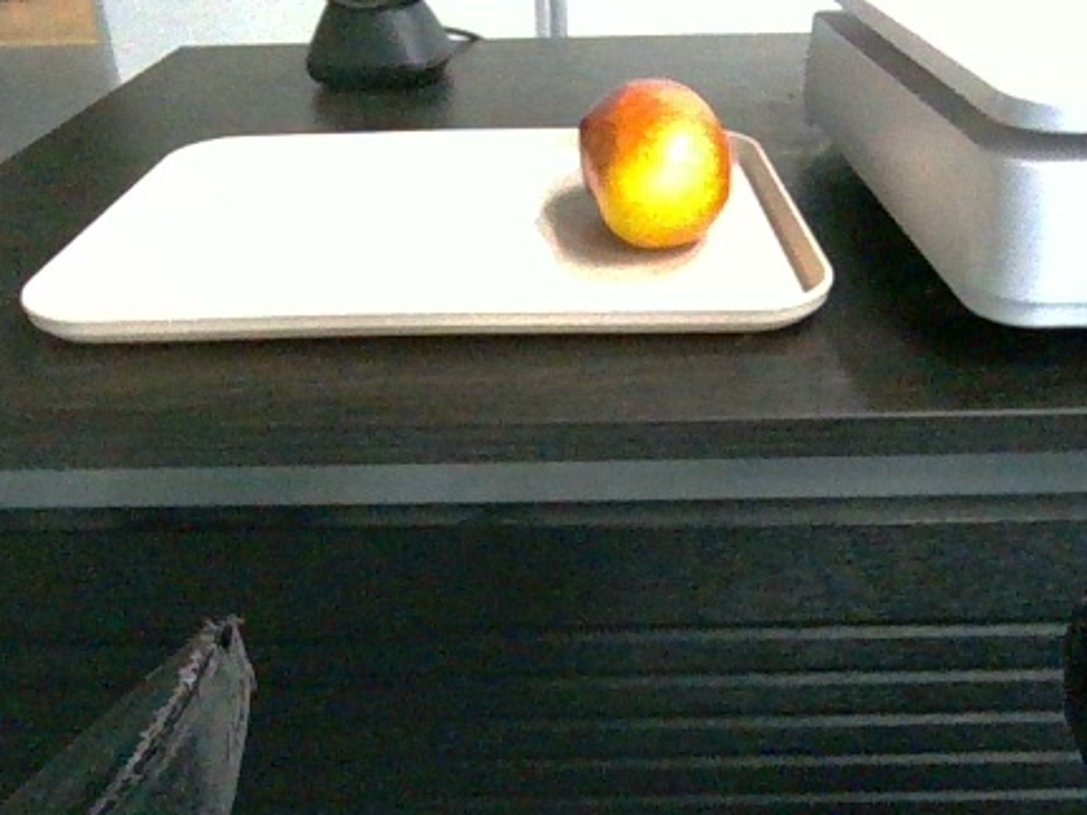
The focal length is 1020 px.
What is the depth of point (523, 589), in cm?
35.1
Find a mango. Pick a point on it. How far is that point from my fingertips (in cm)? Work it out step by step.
Where the fingertips would meet: pixel (650, 637), depth ≈ 10.0 cm
Mango: pixel (656, 165), depth ≈ 40.7 cm
Ahead = object depth - fingertip depth = 40.7 - 10.0 = 30.7 cm
Right of the fingertips ≈ 2.9 cm
Down from the fingertips ≈ -12.0 cm
Total distance = sqrt(ahead^2 + right^2 + down^2) = sqrt(30.7^2 + 2.9^2 + (-12.0)^2) = 33.1 cm
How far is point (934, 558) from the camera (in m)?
0.347
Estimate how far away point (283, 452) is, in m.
0.331
